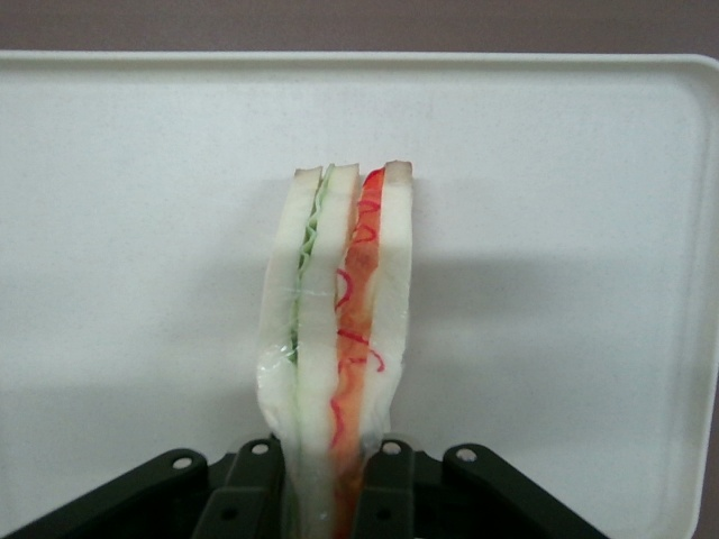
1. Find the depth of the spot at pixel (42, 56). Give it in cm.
18.8 cm
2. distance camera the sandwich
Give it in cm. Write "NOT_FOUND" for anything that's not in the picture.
12.6 cm
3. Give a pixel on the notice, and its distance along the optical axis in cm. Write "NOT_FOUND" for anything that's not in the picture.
NOT_FOUND
